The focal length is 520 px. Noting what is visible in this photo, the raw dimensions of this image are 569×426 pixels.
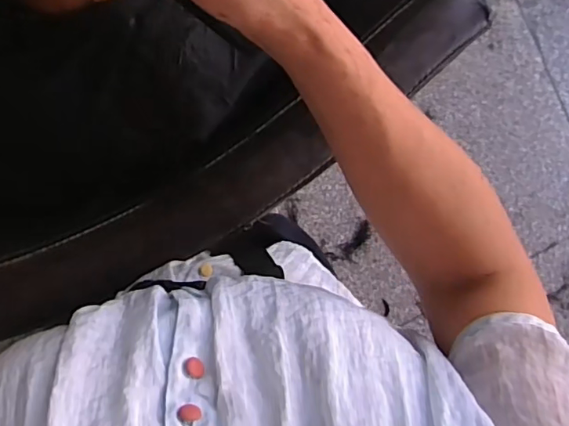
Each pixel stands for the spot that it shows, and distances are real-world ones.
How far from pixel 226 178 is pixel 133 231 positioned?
0.291 feet

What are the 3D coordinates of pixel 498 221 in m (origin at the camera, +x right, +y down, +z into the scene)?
(0.130, 0.005, 0.321)

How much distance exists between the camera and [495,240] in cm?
31.5

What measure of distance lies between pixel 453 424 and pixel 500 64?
4.245ft

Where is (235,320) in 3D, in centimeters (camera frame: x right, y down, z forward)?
(-2.7, 5.9, 28.5)

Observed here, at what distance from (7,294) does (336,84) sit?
31.7 centimetres

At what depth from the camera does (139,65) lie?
0.394 metres

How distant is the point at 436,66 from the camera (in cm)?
43.5

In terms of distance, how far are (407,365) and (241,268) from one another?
179 millimetres

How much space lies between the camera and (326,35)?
276mm

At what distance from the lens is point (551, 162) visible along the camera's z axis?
140.8cm

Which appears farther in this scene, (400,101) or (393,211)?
(393,211)

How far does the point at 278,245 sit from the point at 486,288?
228mm

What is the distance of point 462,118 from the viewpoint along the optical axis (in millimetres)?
1356

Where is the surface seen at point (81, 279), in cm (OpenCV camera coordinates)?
(-16.7, 5.4, 42.5)

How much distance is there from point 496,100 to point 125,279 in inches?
47.53

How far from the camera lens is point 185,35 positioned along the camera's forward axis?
1.280 ft

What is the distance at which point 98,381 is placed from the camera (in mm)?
249

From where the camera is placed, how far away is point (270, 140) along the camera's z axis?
430 millimetres
